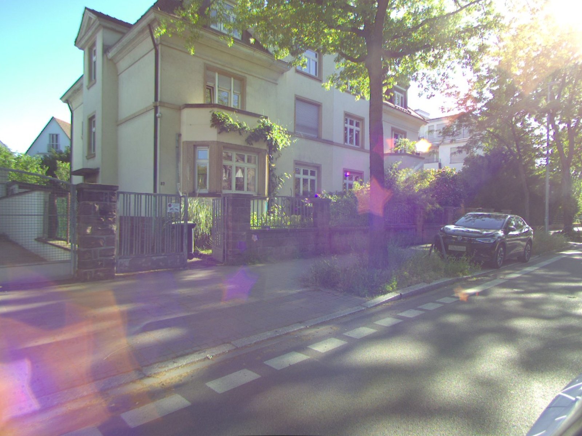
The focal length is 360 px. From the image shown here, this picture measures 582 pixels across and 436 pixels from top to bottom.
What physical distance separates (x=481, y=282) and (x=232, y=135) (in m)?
9.55

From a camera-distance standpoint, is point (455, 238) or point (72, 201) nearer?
point (72, 201)

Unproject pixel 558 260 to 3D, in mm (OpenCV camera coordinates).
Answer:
(9102, 1393, 12605)

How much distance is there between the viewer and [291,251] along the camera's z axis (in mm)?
10688

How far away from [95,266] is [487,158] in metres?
27.6

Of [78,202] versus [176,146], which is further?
[176,146]

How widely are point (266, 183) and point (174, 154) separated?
3.97 metres

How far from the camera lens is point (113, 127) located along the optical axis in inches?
624

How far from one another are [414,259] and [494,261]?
347 centimetres

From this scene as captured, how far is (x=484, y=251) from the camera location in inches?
419

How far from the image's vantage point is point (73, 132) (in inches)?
844

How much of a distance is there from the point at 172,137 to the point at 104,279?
7.56 m

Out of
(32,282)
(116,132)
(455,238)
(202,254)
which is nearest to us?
(32,282)

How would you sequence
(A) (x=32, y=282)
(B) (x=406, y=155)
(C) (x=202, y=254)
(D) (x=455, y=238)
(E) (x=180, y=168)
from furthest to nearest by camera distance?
(B) (x=406, y=155) → (E) (x=180, y=168) → (C) (x=202, y=254) → (D) (x=455, y=238) → (A) (x=32, y=282)

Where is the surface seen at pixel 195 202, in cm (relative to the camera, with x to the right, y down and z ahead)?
(-355, -55, 1326)

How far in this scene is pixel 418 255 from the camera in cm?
908

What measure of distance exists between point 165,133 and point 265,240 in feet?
20.1

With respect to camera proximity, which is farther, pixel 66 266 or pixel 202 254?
pixel 202 254

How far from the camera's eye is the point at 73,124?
2146 cm

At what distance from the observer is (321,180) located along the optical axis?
19.3 meters

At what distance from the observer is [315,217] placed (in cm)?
1157

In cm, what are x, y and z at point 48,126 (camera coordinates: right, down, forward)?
(-3575, -1294, 5196)

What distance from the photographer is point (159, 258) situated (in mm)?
8012
